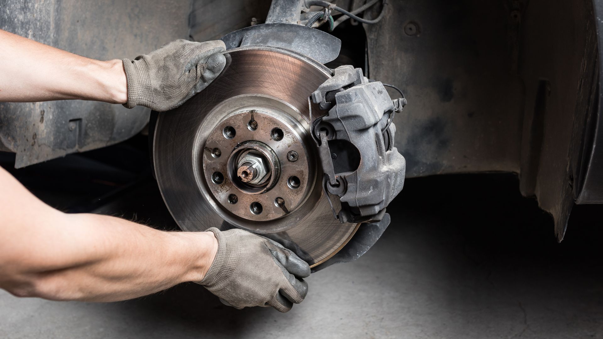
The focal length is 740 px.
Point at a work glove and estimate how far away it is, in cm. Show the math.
Location: (255, 272)
Edge pixels: (214, 259), (307, 289)
Apparent span = √((307 − 214)² + (289 − 259)²) = 98 px
Actual span ≈ 12.9 cm
Depth = focal length × actual span / apparent span = 740 × 12.9 / 98 = 97.4 cm
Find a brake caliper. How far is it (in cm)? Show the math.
Location: (359, 144)
Edge pixels: (348, 66), (368, 221)
Apparent span = √((368 − 348)² + (221 − 66)²) = 156 px
Actual span ≈ 19.1 cm
Depth = focal length × actual span / apparent span = 740 × 19.1 / 156 = 90.6 cm
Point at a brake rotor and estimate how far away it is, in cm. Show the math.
Location: (251, 155)
Edge pixels: (227, 53), (312, 265)
Apparent span = √((312 − 227)² + (265 − 53)²) = 228 px
Actual span ≈ 30.6 cm
Depth = focal length × actual span / apparent span = 740 × 30.6 / 228 = 99.3 cm
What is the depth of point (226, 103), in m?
1.008
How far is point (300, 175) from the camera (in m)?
0.968
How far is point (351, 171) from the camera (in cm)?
92.4
